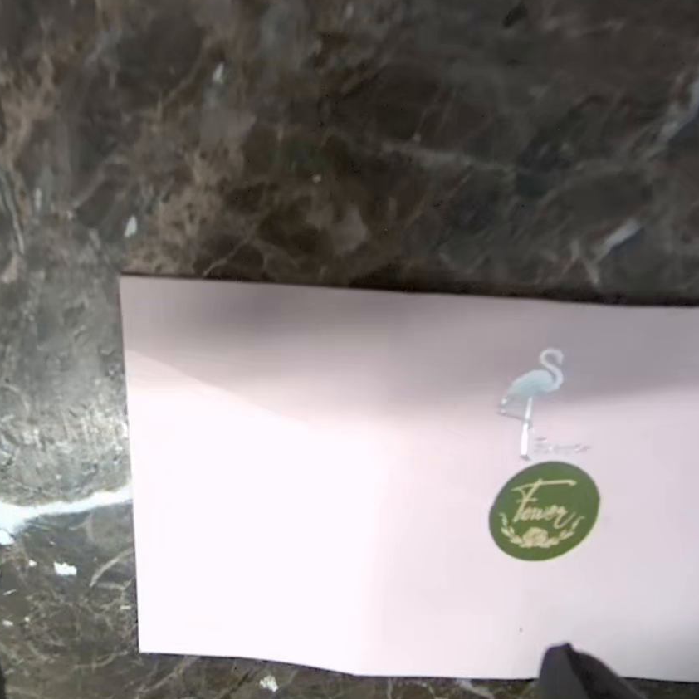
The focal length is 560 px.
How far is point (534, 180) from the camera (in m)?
0.130
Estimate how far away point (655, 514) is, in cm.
15.9
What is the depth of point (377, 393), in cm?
14.8
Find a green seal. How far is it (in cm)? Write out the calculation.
Pixel: (544, 506)
Endpoints: (491, 511), (597, 511)
Apparent span = 597 − 491 = 106 px
Physical span ≈ 3.0 cm
Depth = focal length × physical span / apparent span = 560 × 3.0 / 106 = 15.8 cm
